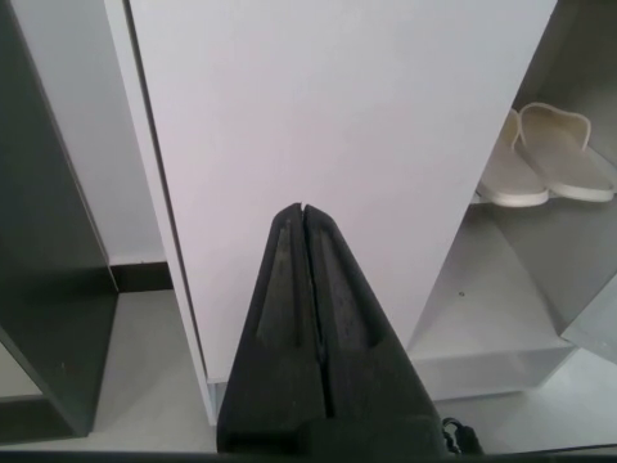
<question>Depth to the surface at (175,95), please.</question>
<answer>~9.1 inches</answer>
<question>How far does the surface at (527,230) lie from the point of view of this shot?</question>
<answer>~23.5 inches</answer>
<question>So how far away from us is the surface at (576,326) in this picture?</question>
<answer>~20.0 inches</answer>
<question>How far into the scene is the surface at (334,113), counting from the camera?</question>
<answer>~10.2 inches</answer>
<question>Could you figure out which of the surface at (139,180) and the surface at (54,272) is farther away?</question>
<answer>The surface at (139,180)</answer>
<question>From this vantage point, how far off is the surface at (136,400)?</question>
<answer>~21.8 inches</answer>
